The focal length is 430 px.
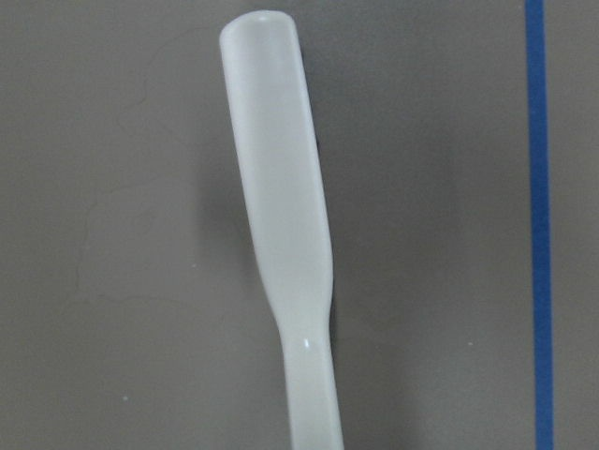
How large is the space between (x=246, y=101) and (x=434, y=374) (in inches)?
7.44

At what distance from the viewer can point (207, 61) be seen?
26.3 cm

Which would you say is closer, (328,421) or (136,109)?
(328,421)

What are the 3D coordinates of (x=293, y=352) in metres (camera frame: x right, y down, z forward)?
(-0.004, 0.063, 0.210)

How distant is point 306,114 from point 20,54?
0.669ft

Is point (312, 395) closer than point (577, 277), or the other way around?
point (312, 395)

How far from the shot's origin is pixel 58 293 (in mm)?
284

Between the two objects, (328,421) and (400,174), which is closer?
(328,421)

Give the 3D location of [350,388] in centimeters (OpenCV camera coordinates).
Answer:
(3.0, 10.1, 26.4)

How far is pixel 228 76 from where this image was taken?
0.213 meters

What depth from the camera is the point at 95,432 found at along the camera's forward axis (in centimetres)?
28.6

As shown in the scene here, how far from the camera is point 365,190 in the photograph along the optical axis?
0.842 ft

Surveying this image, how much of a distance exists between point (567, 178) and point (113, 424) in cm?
31.8

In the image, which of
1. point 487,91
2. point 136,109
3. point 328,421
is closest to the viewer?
point 328,421

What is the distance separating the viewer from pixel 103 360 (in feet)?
0.926

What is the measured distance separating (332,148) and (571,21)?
5.84 inches

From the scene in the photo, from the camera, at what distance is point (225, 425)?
0.275 meters

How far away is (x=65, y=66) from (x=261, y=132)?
156 millimetres

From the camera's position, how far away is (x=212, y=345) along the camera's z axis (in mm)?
273

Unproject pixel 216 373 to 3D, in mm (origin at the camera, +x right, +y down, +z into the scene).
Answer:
(-53, 95, 274)

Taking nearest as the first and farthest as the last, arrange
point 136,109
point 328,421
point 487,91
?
point 328,421
point 487,91
point 136,109

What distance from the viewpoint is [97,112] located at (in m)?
0.273

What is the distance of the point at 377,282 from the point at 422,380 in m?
0.064
